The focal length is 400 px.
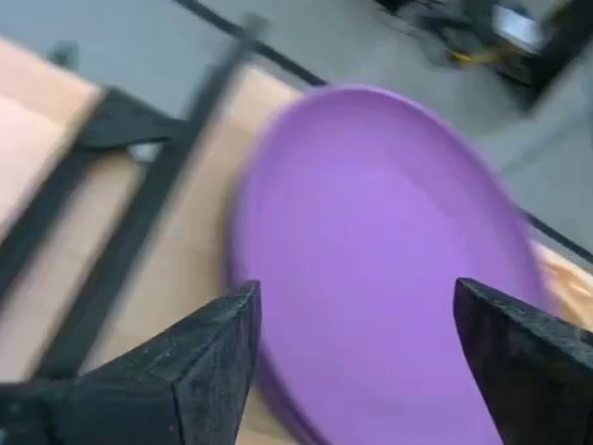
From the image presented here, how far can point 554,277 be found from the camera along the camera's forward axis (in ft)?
0.993

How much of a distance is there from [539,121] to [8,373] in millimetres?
2891

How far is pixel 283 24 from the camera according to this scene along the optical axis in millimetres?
1761

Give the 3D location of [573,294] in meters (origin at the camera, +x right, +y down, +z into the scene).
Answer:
(0.226, 0.059, 0.307)

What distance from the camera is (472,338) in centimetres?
9.2

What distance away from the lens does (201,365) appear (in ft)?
0.214

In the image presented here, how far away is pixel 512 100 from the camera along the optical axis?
2390mm

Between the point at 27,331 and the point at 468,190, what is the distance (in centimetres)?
31.7

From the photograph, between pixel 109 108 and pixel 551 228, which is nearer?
pixel 109 108

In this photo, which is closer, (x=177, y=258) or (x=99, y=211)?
(x=177, y=258)

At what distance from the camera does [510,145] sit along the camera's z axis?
2.210 metres

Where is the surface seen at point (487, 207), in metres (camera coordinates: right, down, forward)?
(0.144, -0.012, 0.290)

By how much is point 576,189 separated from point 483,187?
263.3 centimetres

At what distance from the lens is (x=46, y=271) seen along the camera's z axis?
0.950ft

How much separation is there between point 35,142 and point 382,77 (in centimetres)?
184.7

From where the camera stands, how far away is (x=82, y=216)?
0.313 meters

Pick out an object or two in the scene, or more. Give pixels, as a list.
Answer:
- purple plates (386, 235)

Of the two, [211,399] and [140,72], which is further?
[140,72]
